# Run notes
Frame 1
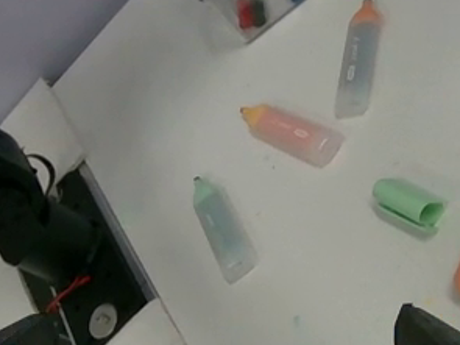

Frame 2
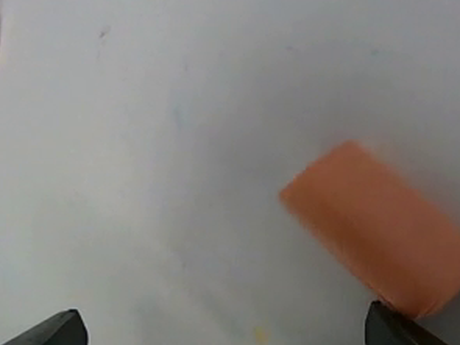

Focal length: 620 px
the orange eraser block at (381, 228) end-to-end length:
44 millimetres
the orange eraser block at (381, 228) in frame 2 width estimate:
25 millimetres
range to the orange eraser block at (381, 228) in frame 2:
138 millimetres
